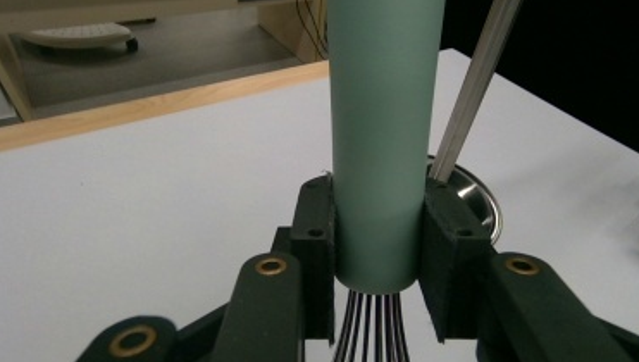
What's the camera's distance to the surface at (495,166)? Reply in plain English.
Around 429 millimetres.

From where this photo was taken, how far away is the green whisk at (386,135)? Reply in plain English.
77 millimetres from the camera.

What's the depth to the surface at (314,254)? Reply in plain English.
Looks like 75 millimetres.

depth from camera for the surface at (279,218)
Reply in plain English.
It's roughly 346 millimetres from the lens.

Compute the norm of the vector from the surface at (136,33) to the green whisk at (386,135). Reply in plain English.
Estimated: 2211 millimetres.

